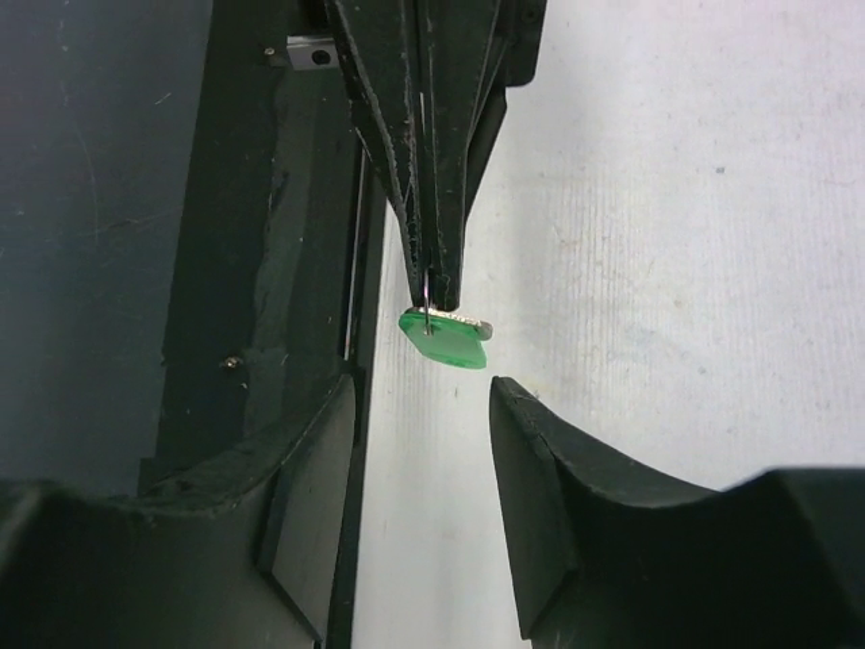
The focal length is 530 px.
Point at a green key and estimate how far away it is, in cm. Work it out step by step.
Location: (452, 341)
Endpoints: (400, 326), (481, 347)
Size in the image = √((481 - 400)² + (347 - 326)²) = 84 px
True size ≈ 2.3 cm
Depth = focal length · true size / size in the image = 530 · 2.3 / 84 = 14.5 cm
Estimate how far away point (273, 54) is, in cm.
41.0
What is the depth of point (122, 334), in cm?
38.9
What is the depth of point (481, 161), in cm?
16.6
